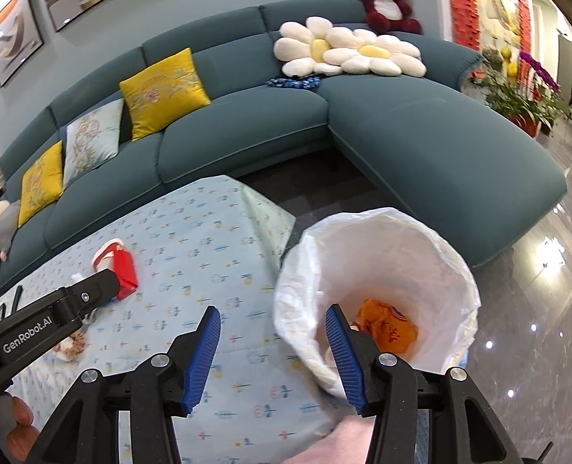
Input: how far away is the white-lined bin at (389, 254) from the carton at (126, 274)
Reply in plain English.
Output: The segment joining the carton at (126, 274) and the white-lined bin at (389, 254) has a length of 44.6 cm.
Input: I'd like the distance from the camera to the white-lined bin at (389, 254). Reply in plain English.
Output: The white-lined bin at (389, 254) lies at roughly 38.4 cm from the camera.
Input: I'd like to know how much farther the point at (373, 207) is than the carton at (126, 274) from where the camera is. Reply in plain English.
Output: The distance from the camera to the point at (373, 207) exceeds that to the carton at (126, 274) by 63.1 cm.
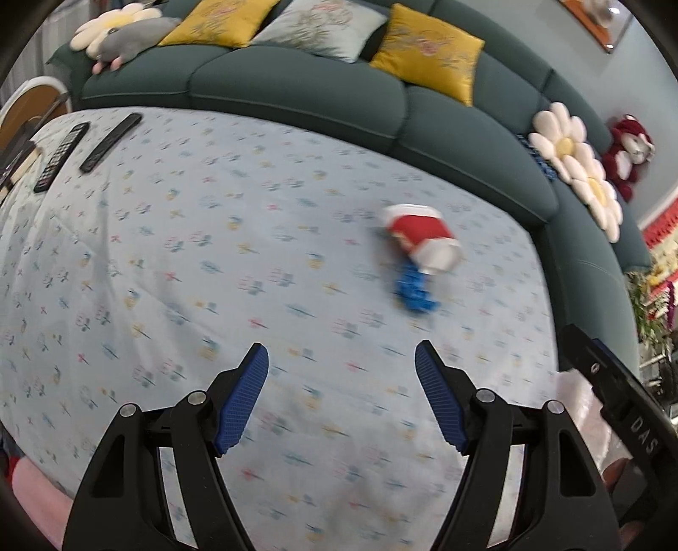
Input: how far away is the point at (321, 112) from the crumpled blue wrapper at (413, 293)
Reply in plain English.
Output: The segment joining the crumpled blue wrapper at (413, 293) and the point at (321, 112) has a length of 62.7 cm.
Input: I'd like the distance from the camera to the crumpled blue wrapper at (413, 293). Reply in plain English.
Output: The crumpled blue wrapper at (413, 293) lies at roughly 26.5 cm from the camera.
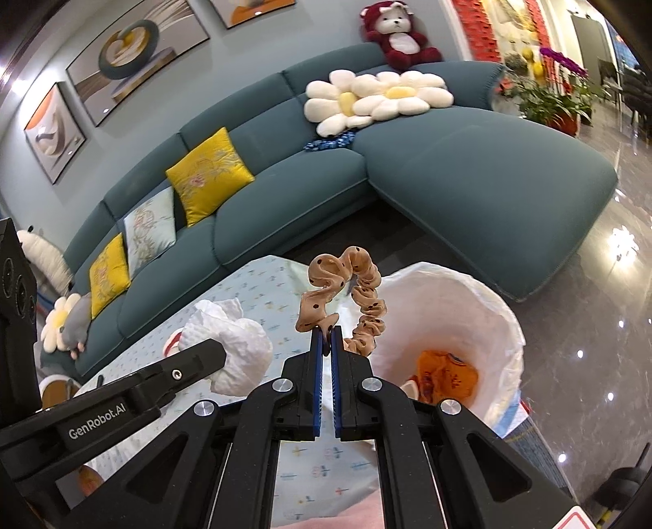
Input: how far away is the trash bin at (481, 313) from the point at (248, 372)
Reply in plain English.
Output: The segment joining the point at (248, 372) and the trash bin at (481, 313) has a length of 31.3 cm.
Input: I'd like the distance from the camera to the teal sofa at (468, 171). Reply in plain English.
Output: The teal sofa at (468, 171) lies at roughly 55.2 cm from the camera.
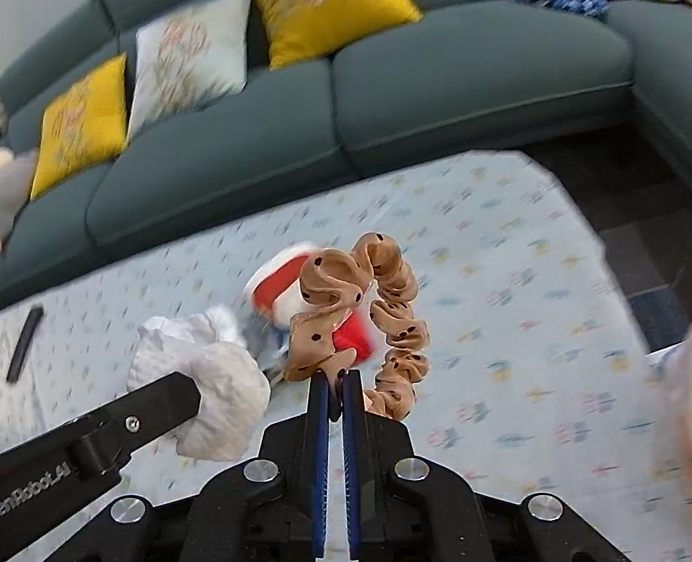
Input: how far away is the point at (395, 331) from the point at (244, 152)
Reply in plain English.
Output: The segment joining the point at (244, 152) and the point at (395, 331) has a length of 83.1 cm.
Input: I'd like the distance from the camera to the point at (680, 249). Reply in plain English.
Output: The point at (680, 249) lies at roughly 76.8 cm from the camera.
